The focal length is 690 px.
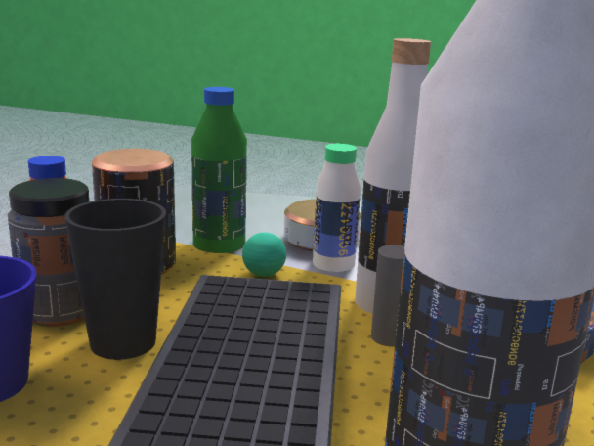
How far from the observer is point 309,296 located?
595 millimetres

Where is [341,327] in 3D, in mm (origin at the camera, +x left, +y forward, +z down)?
(-37, 575, 87)

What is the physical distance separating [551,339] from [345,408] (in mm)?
209

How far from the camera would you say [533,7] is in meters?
0.259

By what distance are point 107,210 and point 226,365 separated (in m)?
0.153

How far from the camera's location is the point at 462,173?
10.74 inches

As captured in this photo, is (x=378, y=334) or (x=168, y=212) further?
(x=168, y=212)

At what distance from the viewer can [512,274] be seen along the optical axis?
0.275 m

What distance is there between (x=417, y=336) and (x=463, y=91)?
0.112 m

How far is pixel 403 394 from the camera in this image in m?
0.326

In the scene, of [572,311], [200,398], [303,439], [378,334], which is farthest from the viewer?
[378,334]

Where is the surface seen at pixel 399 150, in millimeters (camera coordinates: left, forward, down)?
(-82, 549, -58)

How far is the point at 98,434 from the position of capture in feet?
1.415

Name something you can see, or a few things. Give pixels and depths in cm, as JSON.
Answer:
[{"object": "keyboard", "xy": [237, 383], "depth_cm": 46.5}, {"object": "cylinder", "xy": [387, 294], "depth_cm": 53.3}, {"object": "bottle", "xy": [337, 210], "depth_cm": 66.2}]

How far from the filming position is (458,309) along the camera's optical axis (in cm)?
28.9

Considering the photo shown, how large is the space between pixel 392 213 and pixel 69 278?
0.263 meters

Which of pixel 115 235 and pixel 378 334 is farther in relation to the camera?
pixel 378 334

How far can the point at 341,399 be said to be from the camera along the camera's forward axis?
0.476 metres
